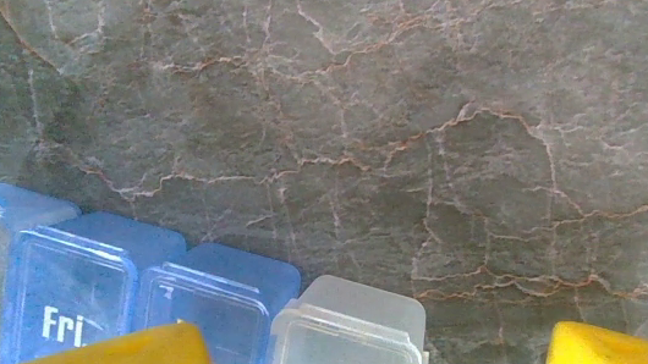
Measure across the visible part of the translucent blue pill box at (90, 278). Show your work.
Physical span: about 4.0 cm
Opposite edges: (5, 301), (182, 254)
Apparent span = sqrt((182 - 5)^2 + (301 - 254)^2) = 183 px
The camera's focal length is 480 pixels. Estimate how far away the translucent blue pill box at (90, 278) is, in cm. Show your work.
Distance = focal length * physical span / apparent span = 480 * 4.0 / 183 = 10.5 cm
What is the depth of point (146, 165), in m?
0.11
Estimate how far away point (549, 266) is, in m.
0.10
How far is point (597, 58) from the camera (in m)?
0.09
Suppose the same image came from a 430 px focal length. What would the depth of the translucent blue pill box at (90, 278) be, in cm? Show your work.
Distance = focal length * physical span / apparent span = 430 * 4.0 / 183 = 9.4 cm
